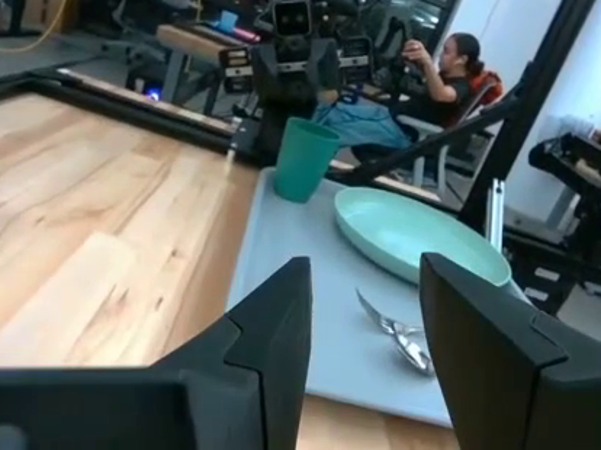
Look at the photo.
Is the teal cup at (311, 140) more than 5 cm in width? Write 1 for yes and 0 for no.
1

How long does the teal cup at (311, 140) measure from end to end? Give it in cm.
Looks like 11.6 cm.

